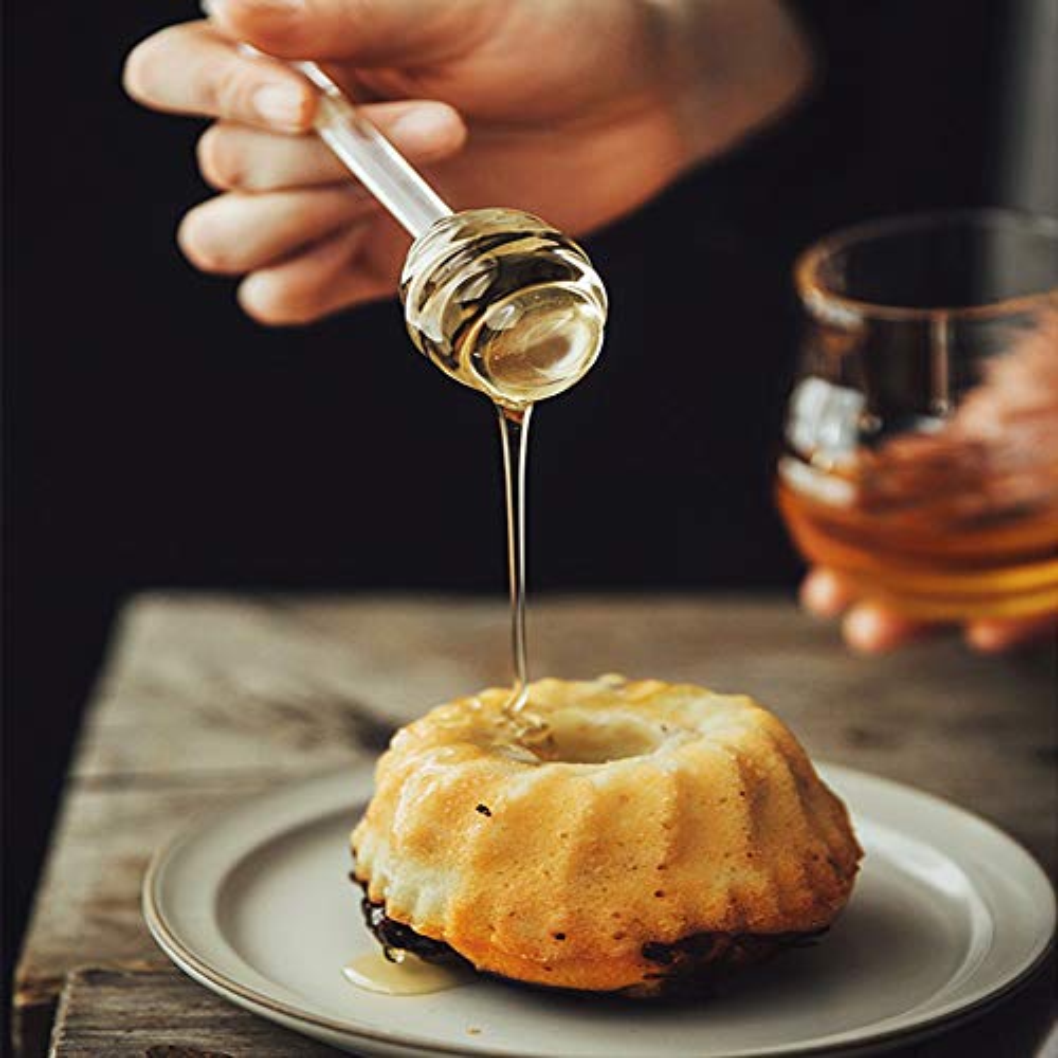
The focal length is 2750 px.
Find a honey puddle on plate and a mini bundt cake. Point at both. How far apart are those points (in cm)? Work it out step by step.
Honey puddle on plate: at (403, 974), depth ≈ 54.1 cm
Mini bundt cake: at (602, 838), depth ≈ 51.9 cm
Gap in the image plane ≈ 4.8 cm
Depth gap = 54.1 - 51.9 = 2.2 cm
Total distance = √(gap in the image plane² + depth gap²) = √(4.8² + 2.2²) = 5.3 cm
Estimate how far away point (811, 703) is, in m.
0.731
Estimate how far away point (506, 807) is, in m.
0.522
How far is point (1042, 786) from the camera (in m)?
0.668
